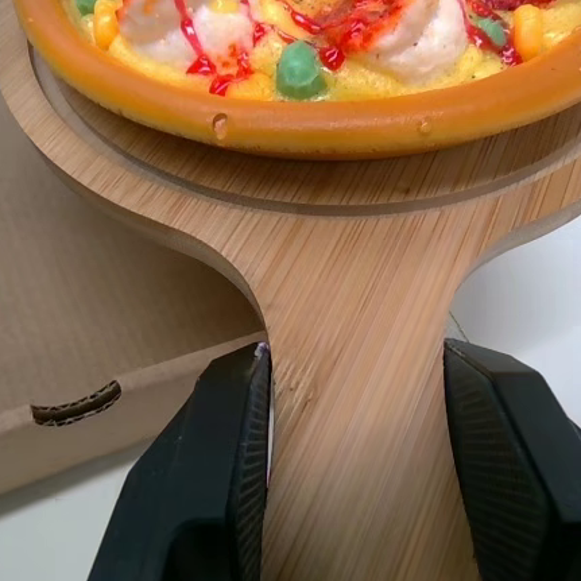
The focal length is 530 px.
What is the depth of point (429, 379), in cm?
9.1
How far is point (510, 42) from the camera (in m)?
0.11
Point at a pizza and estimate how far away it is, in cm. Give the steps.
Location: (252, 41)
Edges: (89, 41), (560, 41)
Apparent size = 560 − 89 = 471 px
Physical size ≈ 10.3 cm
Depth = focal length × physical size / apparent size = 530 × 10.3 / 471 = 11.6 cm
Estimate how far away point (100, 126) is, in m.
0.12
